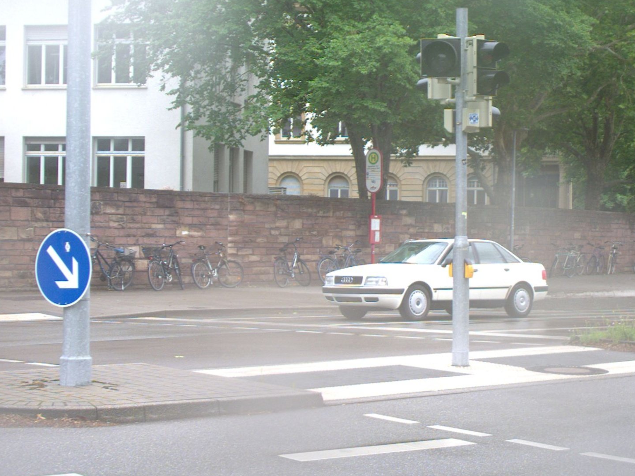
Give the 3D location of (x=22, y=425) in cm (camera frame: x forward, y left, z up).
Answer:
(1075, 210, -133)

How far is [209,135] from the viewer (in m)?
46.9

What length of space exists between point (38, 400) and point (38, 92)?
37.8 m

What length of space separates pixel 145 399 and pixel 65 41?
125 feet

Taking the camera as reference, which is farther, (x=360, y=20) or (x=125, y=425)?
(x=360, y=20)

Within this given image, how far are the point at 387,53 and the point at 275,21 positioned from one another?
4.15m

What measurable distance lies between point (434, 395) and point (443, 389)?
31 centimetres

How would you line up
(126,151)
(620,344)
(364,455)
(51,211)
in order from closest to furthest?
(364,455) < (620,344) < (51,211) < (126,151)

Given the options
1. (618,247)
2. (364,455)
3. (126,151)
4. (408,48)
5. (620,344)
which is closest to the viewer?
(364,455)

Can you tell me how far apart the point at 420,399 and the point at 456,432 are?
161cm

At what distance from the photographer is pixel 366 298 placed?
82.7 feet

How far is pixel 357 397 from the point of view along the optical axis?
40.2 feet

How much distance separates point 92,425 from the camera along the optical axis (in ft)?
33.9

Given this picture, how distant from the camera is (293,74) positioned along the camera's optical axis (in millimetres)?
37784

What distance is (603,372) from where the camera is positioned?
14.7 meters

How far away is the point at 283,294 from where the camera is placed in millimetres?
32398

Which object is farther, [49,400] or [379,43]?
[379,43]

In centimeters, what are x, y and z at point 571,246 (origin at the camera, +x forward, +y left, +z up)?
(4702, -790, -26)

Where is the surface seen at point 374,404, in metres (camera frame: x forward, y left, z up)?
(11.95, -0.45, -1.31)

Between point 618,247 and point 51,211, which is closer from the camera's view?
point 51,211

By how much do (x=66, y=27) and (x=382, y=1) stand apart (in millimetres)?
14522

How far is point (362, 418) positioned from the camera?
36.7 feet

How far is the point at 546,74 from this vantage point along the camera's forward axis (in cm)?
3853
